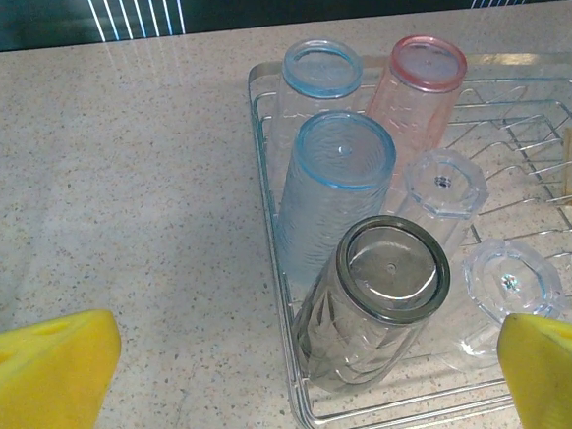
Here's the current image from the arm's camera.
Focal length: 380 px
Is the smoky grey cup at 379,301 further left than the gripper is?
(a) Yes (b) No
b
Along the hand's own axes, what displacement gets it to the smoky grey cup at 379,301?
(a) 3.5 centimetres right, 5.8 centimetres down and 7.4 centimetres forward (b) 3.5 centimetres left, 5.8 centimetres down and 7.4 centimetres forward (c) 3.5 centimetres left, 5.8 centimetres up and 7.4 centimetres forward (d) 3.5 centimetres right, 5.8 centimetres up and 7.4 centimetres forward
a
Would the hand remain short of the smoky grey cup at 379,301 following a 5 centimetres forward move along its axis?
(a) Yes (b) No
a
